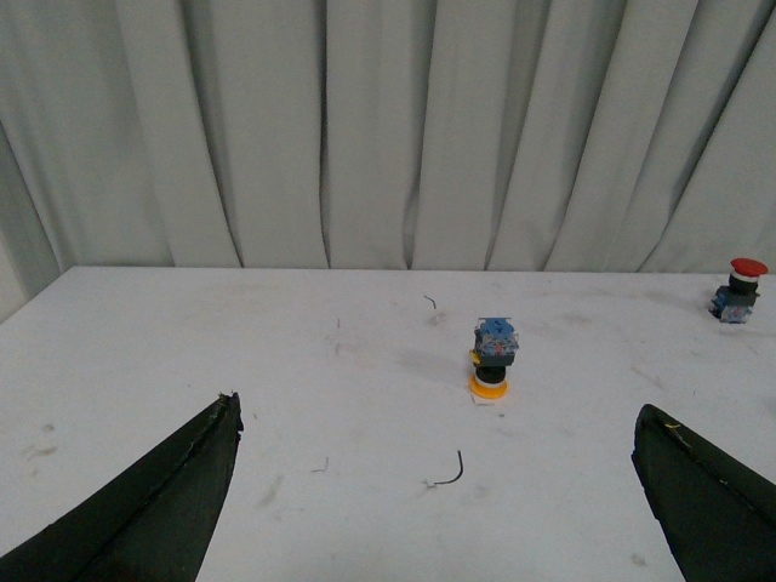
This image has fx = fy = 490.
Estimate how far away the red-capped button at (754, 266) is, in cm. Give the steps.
True span ~ 3.6 cm
Edge pixels: (734, 266), (766, 266)
Apparent span = 766 - 734 = 32 px
Distance from the camera = focal length * true span / apparent span = 490 * 3.6 / 32 = 55.1 cm
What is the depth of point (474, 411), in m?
0.459
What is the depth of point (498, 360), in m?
0.453
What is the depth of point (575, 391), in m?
0.487
